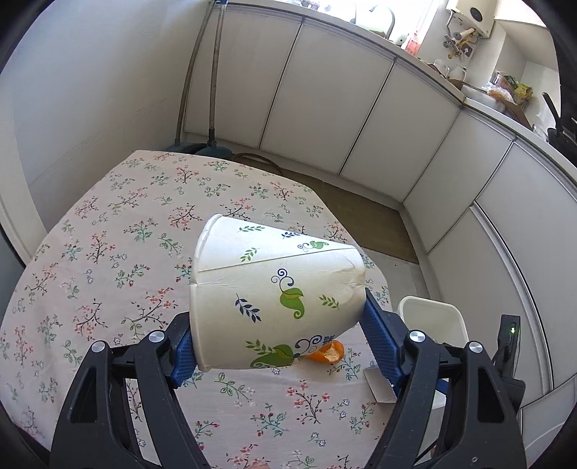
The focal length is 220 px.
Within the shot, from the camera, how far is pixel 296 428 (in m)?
0.180

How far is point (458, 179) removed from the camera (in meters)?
0.704

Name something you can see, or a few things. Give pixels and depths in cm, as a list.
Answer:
- white paper cup [274, 289]: 9.1 cm
- bin [433, 318]: 40.6 cm
- floral table [126, 253]: 25.7 cm

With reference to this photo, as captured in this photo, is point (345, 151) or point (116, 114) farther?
point (345, 151)

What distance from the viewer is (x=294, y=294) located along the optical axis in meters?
0.092

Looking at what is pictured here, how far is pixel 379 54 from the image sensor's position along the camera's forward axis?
0.610 m

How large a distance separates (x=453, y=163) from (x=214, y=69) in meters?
1.017

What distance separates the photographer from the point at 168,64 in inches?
20.76

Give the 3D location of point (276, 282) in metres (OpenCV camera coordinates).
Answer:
(-0.005, 0.019, 0.092)

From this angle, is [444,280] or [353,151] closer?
[444,280]

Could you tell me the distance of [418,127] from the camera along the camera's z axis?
31.71 inches

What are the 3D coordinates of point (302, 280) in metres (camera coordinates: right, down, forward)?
(0.006, 0.019, 0.096)

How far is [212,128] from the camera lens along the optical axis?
0.720 m

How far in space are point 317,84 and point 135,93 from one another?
0.676m

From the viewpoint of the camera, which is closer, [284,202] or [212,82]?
[284,202]

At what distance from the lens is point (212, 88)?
2.003ft

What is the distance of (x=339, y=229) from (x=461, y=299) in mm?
555

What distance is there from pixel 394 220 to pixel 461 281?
0.547 m
